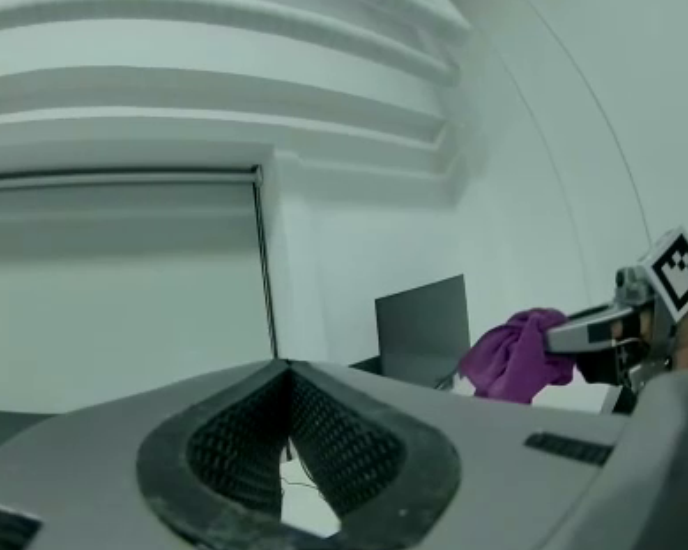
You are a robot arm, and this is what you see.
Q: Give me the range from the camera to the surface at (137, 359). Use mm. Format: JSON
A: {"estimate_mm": 723}
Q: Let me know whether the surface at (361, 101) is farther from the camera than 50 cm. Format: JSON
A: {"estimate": true}
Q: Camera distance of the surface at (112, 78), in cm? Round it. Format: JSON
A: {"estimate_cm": 50}
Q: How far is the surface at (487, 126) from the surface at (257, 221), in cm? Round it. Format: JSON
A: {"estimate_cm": 126}
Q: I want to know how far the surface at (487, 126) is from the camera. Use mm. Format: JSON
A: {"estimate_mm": 1220}
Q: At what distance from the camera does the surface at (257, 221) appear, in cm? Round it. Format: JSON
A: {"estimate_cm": 101}
